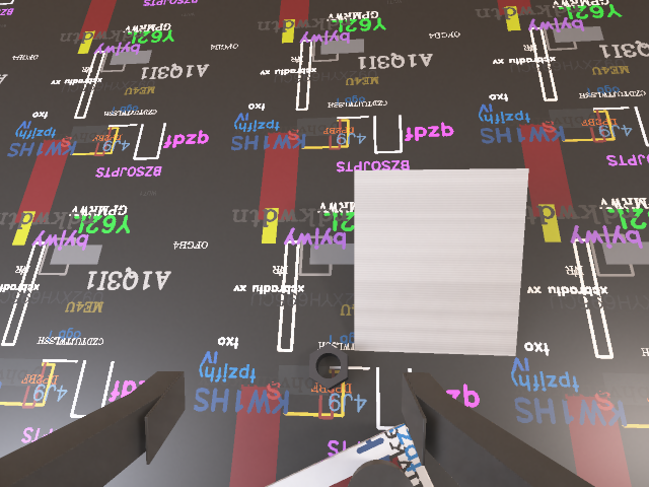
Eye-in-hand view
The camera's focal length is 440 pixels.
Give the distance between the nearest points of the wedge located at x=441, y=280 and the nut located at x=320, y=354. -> ~0.5 centimetres.
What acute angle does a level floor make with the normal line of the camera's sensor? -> ~66 deg.
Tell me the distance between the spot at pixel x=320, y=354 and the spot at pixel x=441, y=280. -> ~7.1 centimetres.
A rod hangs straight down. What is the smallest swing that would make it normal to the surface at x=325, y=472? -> ~0 deg.
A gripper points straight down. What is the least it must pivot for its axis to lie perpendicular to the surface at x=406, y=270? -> ~34 deg.
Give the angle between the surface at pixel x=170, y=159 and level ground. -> ~0 deg.
